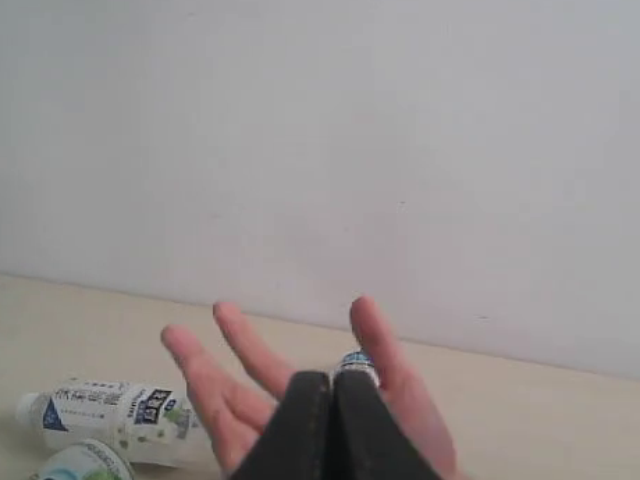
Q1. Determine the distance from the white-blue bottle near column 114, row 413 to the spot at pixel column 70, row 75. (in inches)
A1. About 18.4 in, straight-line.

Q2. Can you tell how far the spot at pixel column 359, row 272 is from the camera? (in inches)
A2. About 31.0 in.

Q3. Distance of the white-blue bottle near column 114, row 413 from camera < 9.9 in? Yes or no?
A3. no

